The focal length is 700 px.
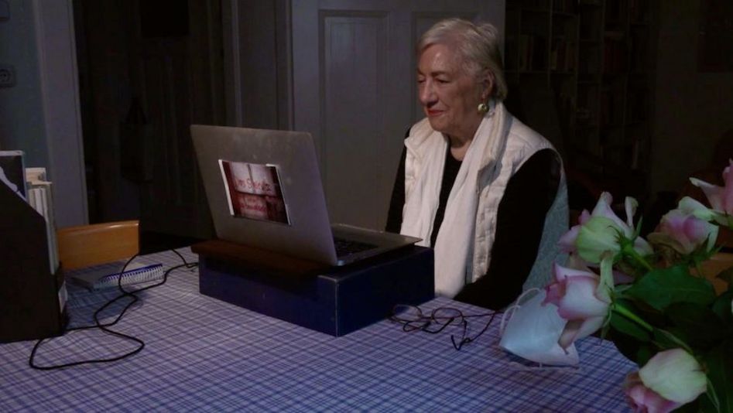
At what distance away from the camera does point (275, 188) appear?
1.17 meters

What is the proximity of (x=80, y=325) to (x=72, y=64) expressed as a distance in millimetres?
1923

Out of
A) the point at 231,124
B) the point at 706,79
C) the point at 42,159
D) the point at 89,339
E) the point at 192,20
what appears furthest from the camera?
the point at 706,79

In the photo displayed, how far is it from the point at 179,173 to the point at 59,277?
3338mm

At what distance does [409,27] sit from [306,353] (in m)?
2.26

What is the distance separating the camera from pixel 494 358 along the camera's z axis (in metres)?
1.04

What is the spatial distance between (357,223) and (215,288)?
6.07 feet

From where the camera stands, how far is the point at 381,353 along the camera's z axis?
106cm

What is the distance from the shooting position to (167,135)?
4508 millimetres

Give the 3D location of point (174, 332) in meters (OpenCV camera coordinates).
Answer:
(-0.32, 0.21, 1.16)

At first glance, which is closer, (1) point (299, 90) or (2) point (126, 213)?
(1) point (299, 90)

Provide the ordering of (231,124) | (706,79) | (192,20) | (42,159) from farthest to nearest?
1. (706,79)
2. (192,20)
3. (231,124)
4. (42,159)

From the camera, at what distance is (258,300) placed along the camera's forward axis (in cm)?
125

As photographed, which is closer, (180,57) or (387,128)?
(387,128)

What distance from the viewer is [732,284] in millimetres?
562

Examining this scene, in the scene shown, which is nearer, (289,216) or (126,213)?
(289,216)

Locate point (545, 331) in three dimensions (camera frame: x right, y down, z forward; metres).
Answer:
(0.26, 0.18, 1.00)

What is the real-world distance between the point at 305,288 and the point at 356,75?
6.60 feet

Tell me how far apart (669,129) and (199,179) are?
369 cm

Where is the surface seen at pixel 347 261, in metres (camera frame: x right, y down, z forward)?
(-0.03, 0.09, 1.18)

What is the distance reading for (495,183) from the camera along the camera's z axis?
1.77 metres

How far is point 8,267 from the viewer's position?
1103 millimetres

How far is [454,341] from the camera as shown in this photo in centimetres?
111
